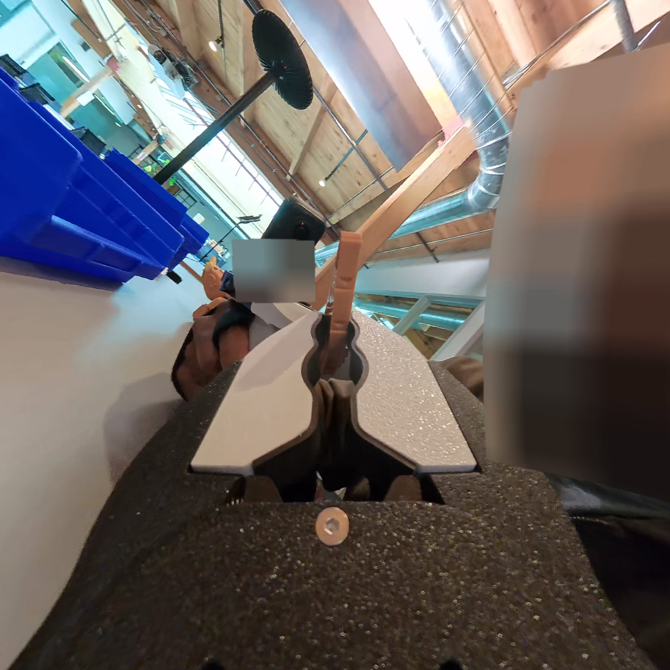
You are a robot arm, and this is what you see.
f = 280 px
Point (444, 50) sits 1.55 meters from the camera.
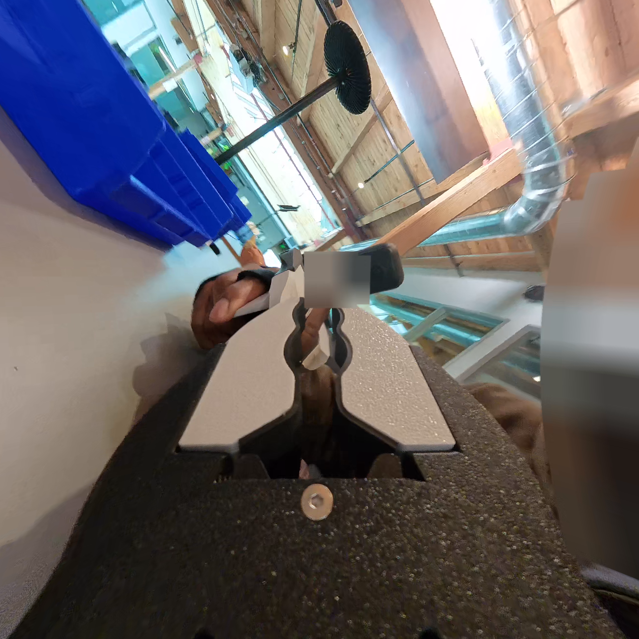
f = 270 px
Point (30, 213) sits 0.17 meters from the camera.
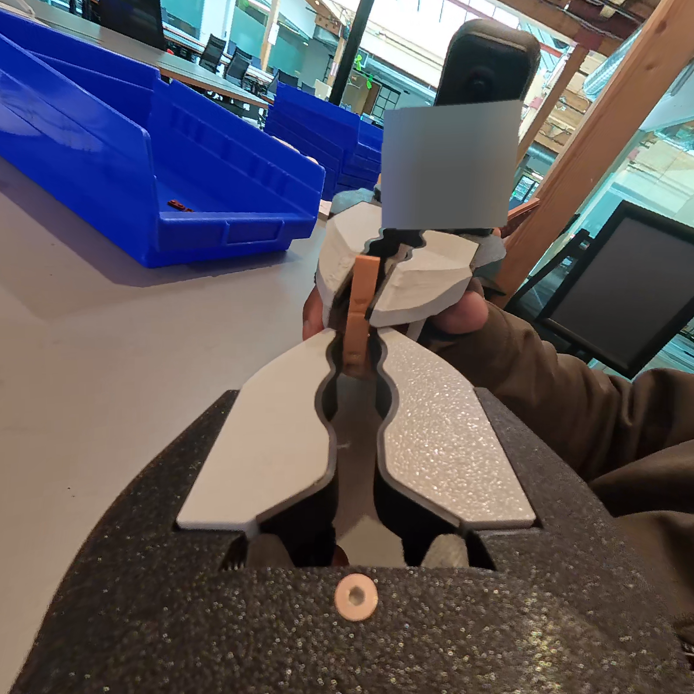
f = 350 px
Point (1, 506) sits 0.14 meters from the camera.
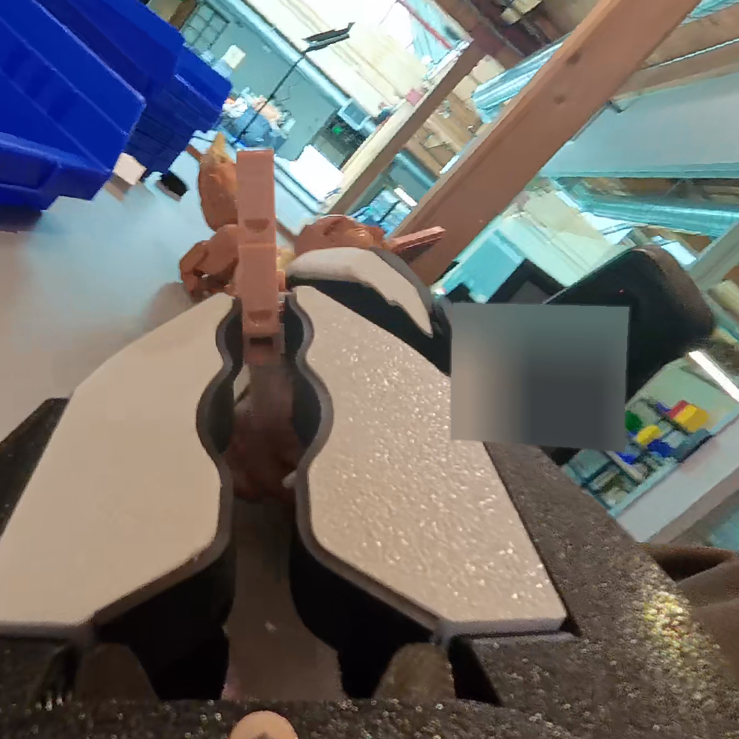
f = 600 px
Point (725, 84) sits 4.16 meters from the camera.
